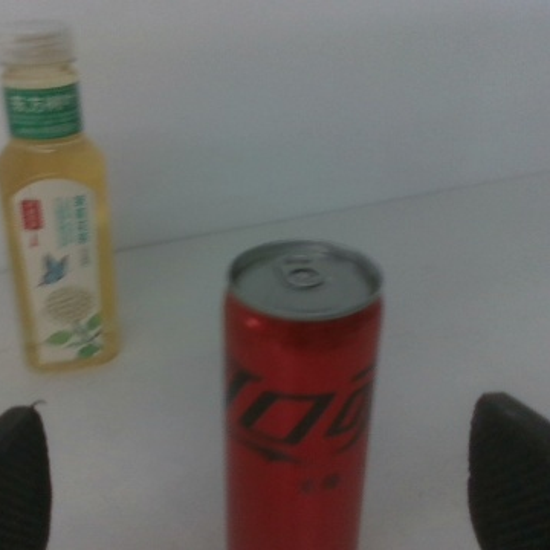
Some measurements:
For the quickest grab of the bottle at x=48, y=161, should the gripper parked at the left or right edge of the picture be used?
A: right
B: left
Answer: B
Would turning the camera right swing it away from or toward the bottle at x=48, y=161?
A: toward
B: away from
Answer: B
